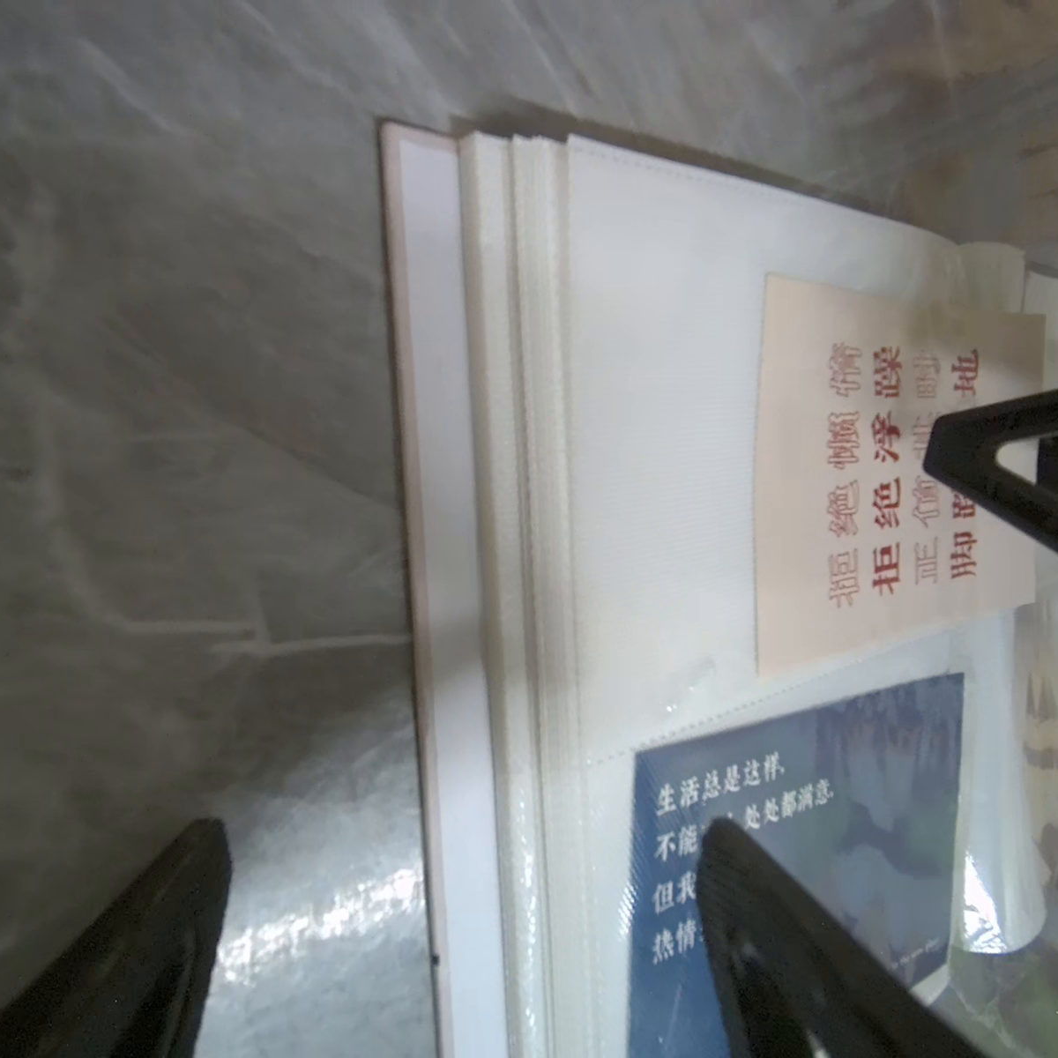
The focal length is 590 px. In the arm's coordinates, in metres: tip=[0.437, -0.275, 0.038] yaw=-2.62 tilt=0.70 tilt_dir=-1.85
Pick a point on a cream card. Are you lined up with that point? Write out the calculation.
Cream card: pixel (882, 556)
Where the gripper would land if lowered vertically: (398, 803)
Offset right in the picture ≈ 0.139 m
Offset up in the picture ≈ 0.041 m
Picture right, in the arm's axes = (cos(yaw), sin(yaw)) = (cos(-2.62), sin(-2.62)) = (-0.867, -0.498)
Picture up, in the arm's axes = (-sin(yaw), cos(yaw)) = (0.498, -0.867)
Move = offset right × picture right + offset up × picture up = 0.139 × (-0.867, -0.498) + 0.041 × (0.498, -0.867) = (-0.100, -0.105) m
Goal = tip + move = (0.437, -0.275) + (-0.100, -0.105) = (0.337, -0.380) m
Distance to move = √((-0.100)² + (-0.105)²) = 0.145 m
Lined up (within 0.02 m)? 0.145 ≥ 0.02, so no
